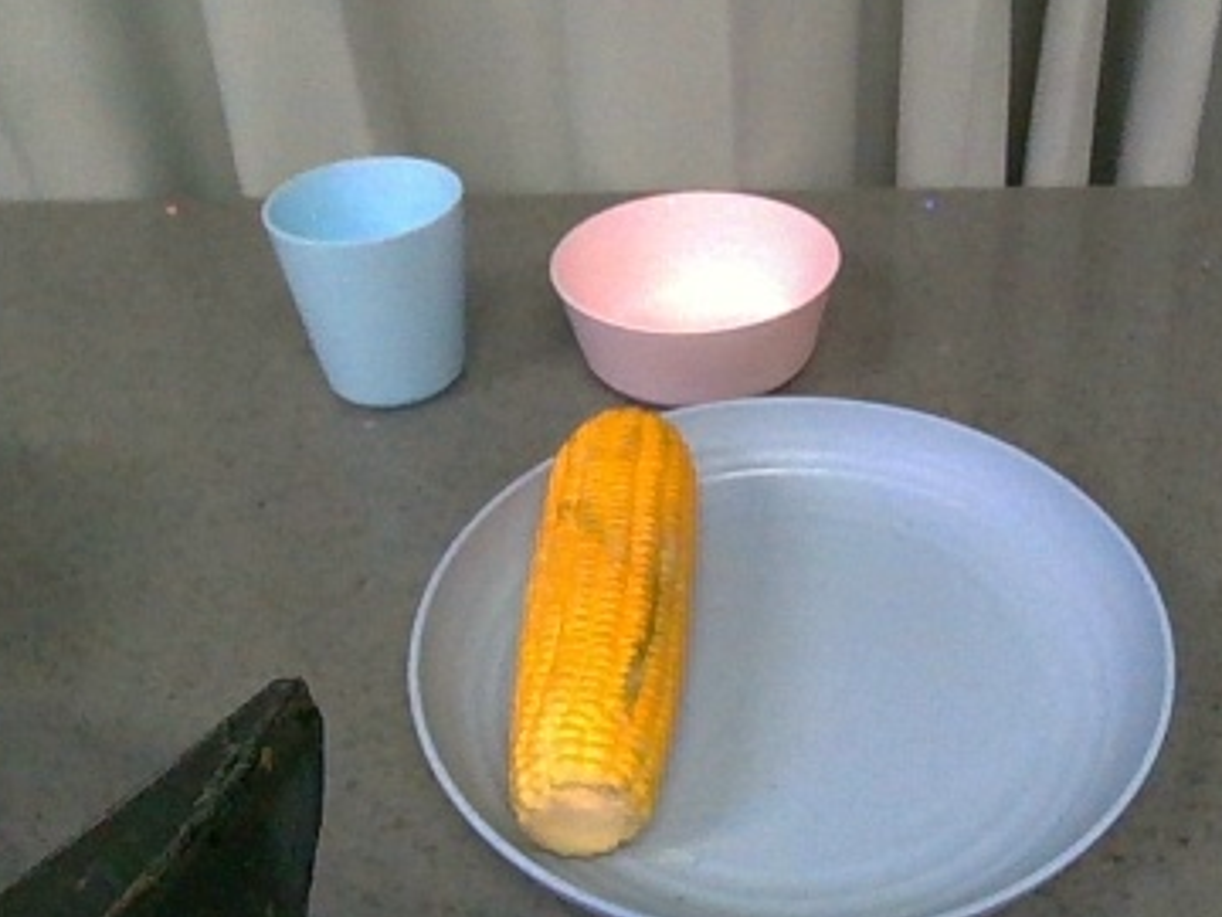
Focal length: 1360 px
Operator: Which way does the plate @ (924, 704) need to move relative to the camera to reach the pink bowl @ (690, 290), farther or closer?
Robot: farther
Operator: I need the plate @ (924, 704) at the pink bowl @ (690, 290). Do I move it left or right in the picture?
Robot: left
Operator: In the robot's view, is the corn wider than 100 mm?
Robot: nope
Operator: Consider the plate @ (924, 704). Is the corn to its right or its left in the image?
Robot: left
Operator: Would getting the corn to the pink bowl @ (690, 290) involve moving it closer to the camera or farther from the camera?
Robot: farther
